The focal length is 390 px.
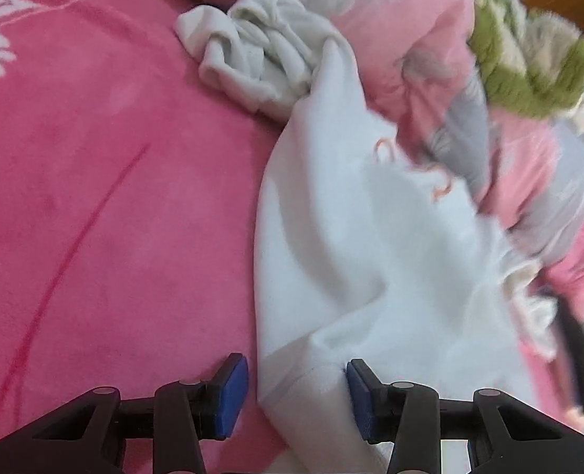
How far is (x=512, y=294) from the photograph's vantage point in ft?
1.807

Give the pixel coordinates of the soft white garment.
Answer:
[380, 255]

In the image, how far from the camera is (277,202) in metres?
0.212

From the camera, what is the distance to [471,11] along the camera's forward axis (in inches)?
14.35

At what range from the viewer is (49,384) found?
0.095 metres

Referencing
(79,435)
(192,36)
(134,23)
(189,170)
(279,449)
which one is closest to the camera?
(79,435)

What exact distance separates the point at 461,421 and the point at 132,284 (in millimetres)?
117

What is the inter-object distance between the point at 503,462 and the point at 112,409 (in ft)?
0.288

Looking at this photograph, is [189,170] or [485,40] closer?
[189,170]

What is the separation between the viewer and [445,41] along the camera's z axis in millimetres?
388

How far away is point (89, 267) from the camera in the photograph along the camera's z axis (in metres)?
0.125

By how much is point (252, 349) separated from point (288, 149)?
0.126m

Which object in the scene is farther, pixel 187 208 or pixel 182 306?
pixel 187 208

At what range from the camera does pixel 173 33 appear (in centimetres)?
25.1

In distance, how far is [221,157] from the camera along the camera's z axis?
0.211 metres

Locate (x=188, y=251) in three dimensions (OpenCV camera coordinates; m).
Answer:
(-0.043, 0.005, 0.162)

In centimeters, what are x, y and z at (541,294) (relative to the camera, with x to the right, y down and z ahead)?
(54.6, 11.3, 73.1)

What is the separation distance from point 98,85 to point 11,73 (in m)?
0.048
